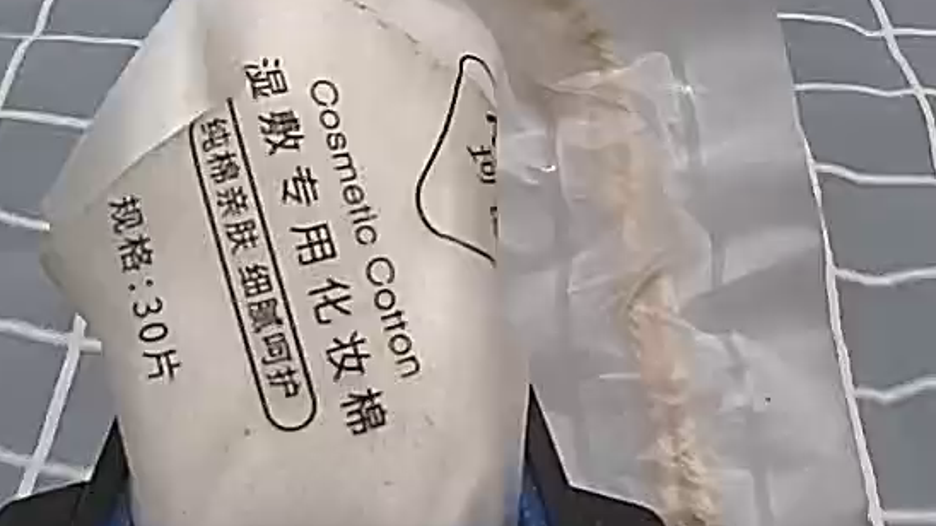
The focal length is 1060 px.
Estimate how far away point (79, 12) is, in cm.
34.9
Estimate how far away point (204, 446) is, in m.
0.09
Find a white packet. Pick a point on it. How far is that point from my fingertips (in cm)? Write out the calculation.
Where the fingertips would meet: pixel (346, 449), depth ≈ 12.9 cm
White packet: pixel (279, 205), depth ≈ 9.5 cm
Ahead = object depth - fingertip depth = 9.5 - 12.9 = -3.4 cm
Right of the fingertips ≈ -0.6 cm
Down from the fingertips ≈ -3.2 cm
Straight-line distance = √(ahead² + right² + down²) = √((-3.4)² + (-0.6)² + (-3.2)²) = 4.7 cm
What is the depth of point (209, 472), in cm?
9.2
